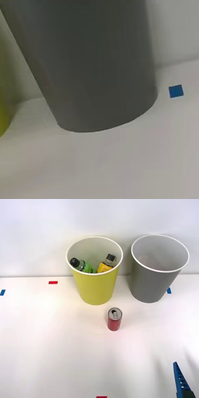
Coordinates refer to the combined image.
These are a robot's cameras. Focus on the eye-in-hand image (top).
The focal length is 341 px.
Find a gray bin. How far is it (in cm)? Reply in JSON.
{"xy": [86, 37], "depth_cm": 38.9}
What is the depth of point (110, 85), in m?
0.423
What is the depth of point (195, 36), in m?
0.560
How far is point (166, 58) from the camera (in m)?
0.581
